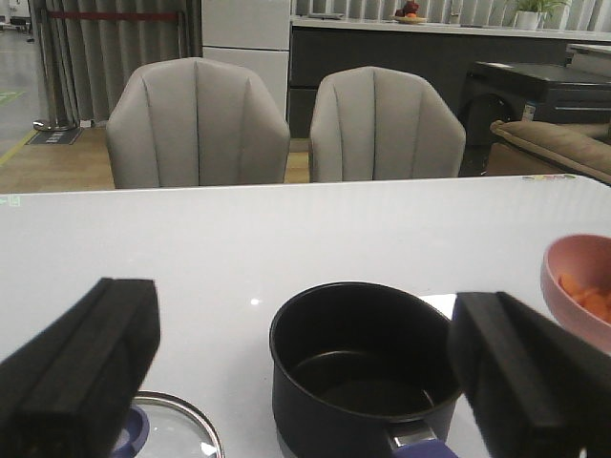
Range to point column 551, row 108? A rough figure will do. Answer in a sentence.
The range from the camera to point column 551, row 108 is 193 centimetres.
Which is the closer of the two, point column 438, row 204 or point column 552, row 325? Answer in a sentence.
Out of point column 438, row 204 and point column 552, row 325, closest to the camera is point column 552, row 325.
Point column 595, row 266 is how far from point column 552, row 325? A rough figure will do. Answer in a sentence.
The distance of point column 552, row 325 from point column 595, row 266 is about 47 centimetres.
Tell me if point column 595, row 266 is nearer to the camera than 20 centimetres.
No.
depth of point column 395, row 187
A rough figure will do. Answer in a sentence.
Relative to the camera, point column 395, row 187 sits at a depth of 97 centimetres.
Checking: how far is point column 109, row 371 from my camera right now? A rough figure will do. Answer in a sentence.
Looking through the camera, point column 109, row 371 is about 8 centimetres away.
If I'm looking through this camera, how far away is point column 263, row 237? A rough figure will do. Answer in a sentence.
In camera coordinates, point column 263, row 237 has a depth of 75 centimetres.
